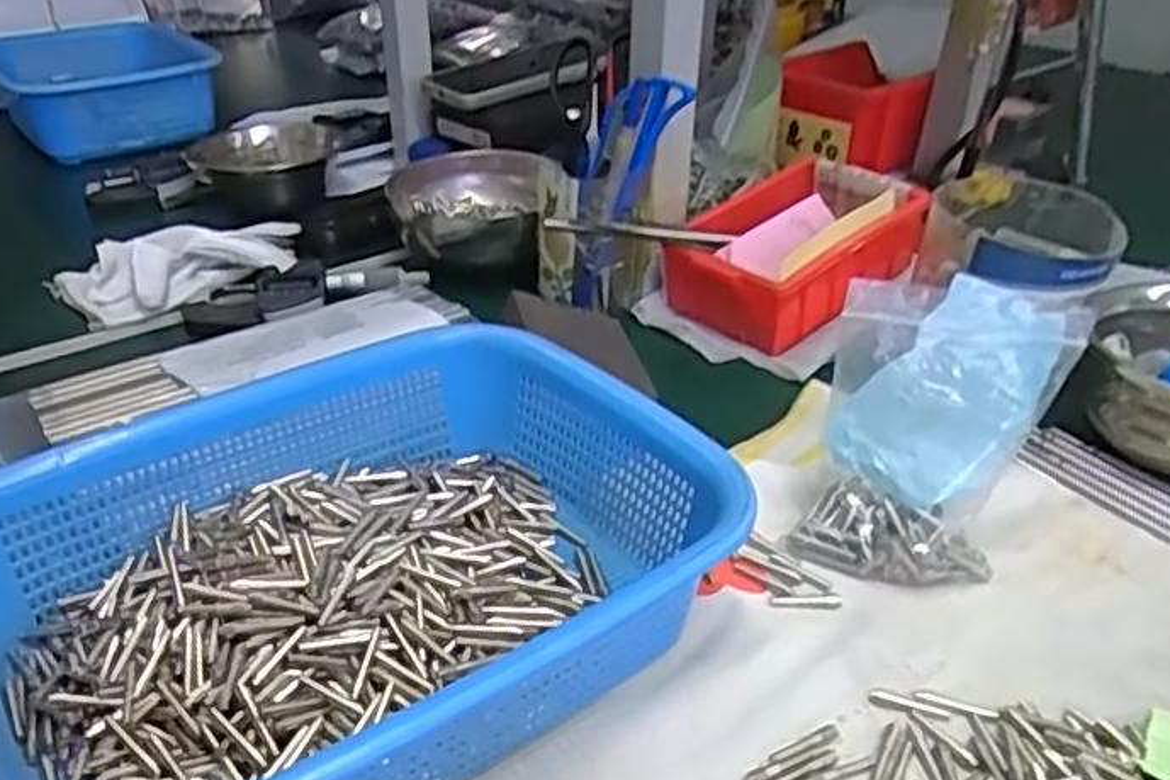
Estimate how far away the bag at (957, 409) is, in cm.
41.2
